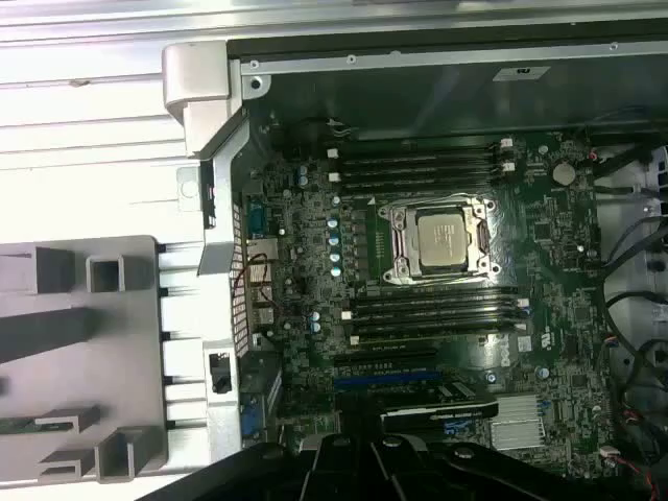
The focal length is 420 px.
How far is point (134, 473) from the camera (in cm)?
32.3
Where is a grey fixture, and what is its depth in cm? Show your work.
Position in the image: (124, 356)
Opposite edges: (74, 239), (84, 476)
Size in pixels = √((84 − 74)² + (476 − 239)²) = 237 px
True size ≈ 20.1 cm
Distance from the camera = focal length × true size ÷ size in pixels = 420 × 20.1 ÷ 237 = 35.6 cm
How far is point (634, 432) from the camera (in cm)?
35.4
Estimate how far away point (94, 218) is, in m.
0.373
